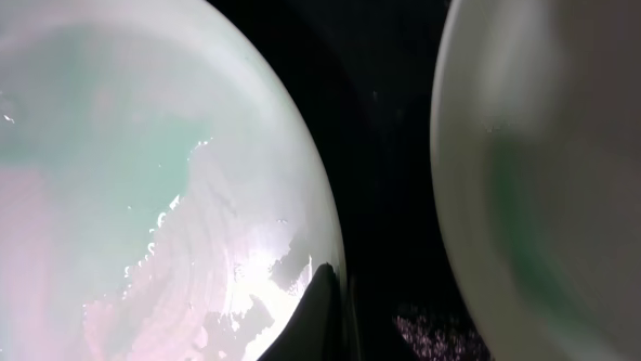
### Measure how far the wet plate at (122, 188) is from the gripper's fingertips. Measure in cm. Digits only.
8.3

